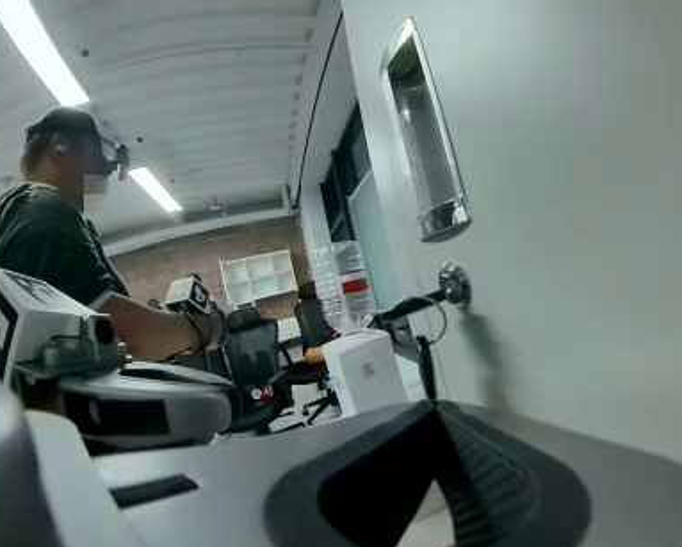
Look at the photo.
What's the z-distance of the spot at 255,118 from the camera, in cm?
~265.4 cm
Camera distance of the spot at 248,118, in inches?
~103.5 in
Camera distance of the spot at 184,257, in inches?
~180.5 in
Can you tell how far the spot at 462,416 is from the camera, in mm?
~85 mm
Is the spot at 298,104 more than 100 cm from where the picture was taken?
yes
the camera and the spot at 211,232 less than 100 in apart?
no
